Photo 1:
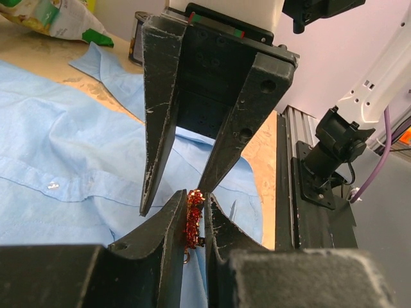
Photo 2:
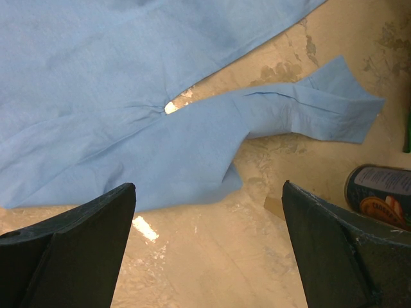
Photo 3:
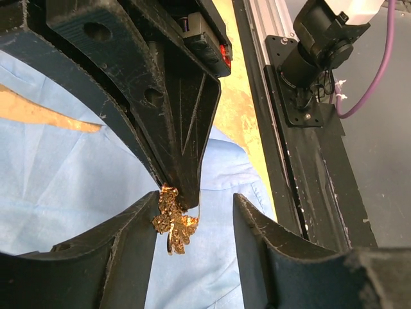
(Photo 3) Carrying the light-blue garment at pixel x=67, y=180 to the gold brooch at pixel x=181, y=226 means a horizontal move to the right in the frame.
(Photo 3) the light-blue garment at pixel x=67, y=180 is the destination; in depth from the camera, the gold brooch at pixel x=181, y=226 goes farther
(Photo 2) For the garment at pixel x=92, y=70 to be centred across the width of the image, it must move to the right.
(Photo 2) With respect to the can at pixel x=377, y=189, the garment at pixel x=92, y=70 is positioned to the left in the frame.
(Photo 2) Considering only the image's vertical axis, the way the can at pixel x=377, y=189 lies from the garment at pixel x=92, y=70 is down.
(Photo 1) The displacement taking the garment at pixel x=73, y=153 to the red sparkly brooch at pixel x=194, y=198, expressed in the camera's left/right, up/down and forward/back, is 175 mm right, 28 mm down and 186 mm back.
